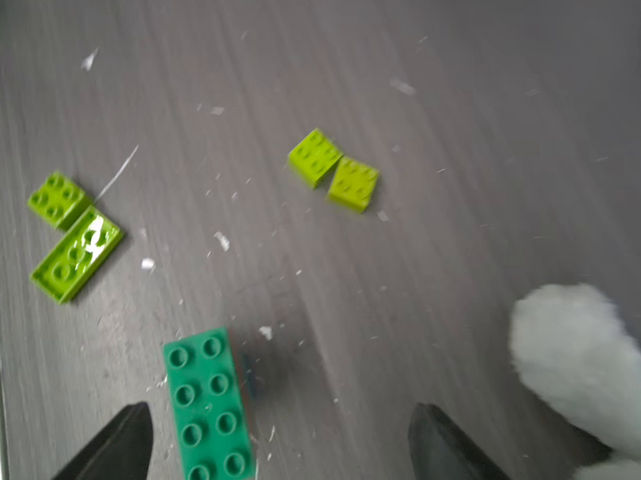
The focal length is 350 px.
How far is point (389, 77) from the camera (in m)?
0.33
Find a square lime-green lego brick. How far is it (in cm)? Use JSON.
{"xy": [314, 157], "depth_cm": 28.4}
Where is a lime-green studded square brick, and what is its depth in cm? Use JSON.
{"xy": [353, 185], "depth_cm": 27.8}
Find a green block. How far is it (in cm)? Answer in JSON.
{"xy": [210, 417], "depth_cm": 16.2}
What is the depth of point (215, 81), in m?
0.32
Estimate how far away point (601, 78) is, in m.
0.34
